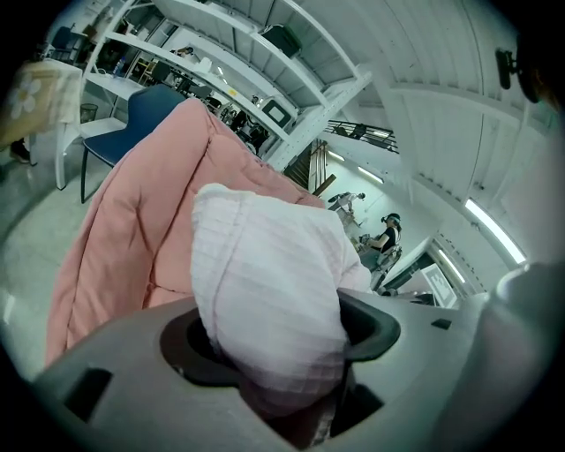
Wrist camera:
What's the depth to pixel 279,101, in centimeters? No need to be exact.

86 centimeters.

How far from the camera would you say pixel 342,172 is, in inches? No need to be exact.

175 inches.

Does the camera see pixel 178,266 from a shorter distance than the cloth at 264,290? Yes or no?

No.

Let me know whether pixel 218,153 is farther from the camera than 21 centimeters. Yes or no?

Yes.

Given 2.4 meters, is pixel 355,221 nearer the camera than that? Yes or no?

No.

